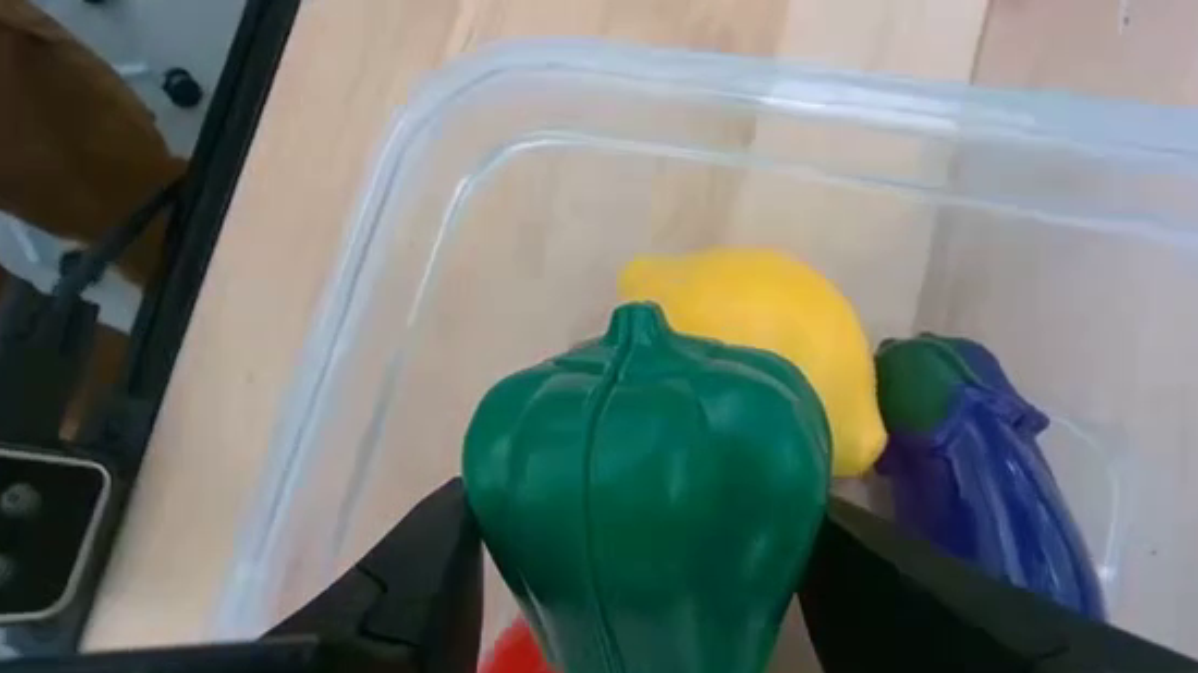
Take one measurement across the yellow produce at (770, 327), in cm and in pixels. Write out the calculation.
Physical size ≈ 4.6 cm
Edge pixels: (686, 257), (879, 416)
Size in pixels = √((879 − 686)² + (416 − 257)²) = 250 px
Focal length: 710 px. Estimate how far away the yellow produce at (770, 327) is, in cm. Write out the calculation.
Distance from the camera = focal length × physical size / size in pixels = 710 × 4.6 / 250 = 13.1 cm
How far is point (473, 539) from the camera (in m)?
0.09
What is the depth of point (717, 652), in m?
0.09
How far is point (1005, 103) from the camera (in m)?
0.16
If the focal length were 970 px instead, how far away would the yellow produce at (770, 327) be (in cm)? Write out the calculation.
Distance from the camera = focal length × physical size / size in pixels = 970 × 4.6 / 250 = 17.8 cm
